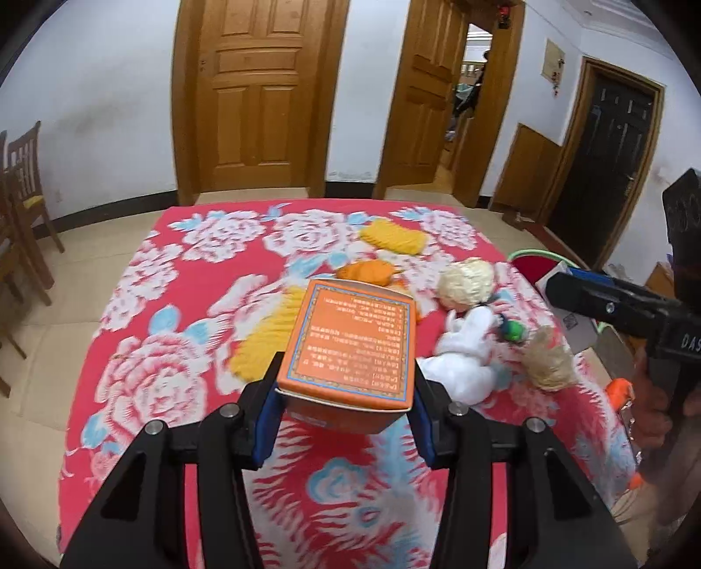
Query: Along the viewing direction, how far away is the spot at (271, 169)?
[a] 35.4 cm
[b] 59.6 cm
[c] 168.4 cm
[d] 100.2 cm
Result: c
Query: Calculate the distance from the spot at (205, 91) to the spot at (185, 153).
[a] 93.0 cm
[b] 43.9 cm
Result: b
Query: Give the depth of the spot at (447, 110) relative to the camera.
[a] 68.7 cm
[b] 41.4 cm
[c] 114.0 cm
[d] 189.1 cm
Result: d
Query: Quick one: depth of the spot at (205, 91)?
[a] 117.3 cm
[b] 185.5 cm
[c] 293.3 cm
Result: a
